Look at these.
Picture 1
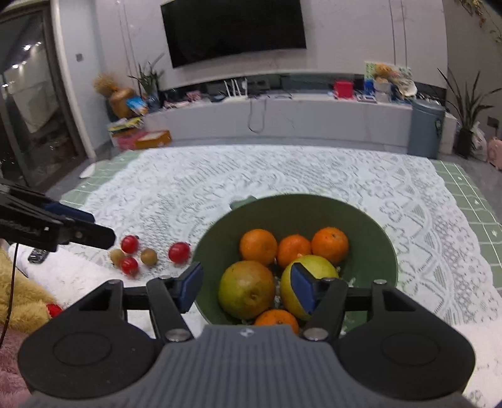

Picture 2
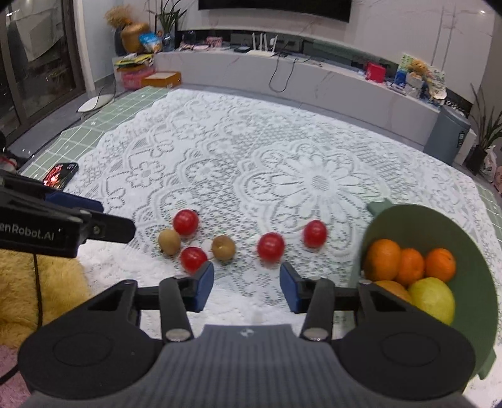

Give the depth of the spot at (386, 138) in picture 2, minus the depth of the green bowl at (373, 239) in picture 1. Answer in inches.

10.2in

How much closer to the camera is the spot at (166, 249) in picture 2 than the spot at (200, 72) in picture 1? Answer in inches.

64.8in

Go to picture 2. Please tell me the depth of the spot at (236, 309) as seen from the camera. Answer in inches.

8.7in

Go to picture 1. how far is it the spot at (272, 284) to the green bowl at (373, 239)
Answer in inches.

4.7in

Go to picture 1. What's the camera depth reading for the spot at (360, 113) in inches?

57.5in

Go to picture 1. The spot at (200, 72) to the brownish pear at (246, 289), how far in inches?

87.0in

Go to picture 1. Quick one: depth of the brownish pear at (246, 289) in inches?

8.3in

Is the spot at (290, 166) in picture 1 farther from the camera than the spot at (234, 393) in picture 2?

yes

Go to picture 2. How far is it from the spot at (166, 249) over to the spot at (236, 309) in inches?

3.9in

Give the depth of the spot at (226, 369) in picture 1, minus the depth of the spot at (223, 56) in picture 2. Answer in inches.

-59.2in

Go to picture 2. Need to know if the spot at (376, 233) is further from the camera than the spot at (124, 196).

no

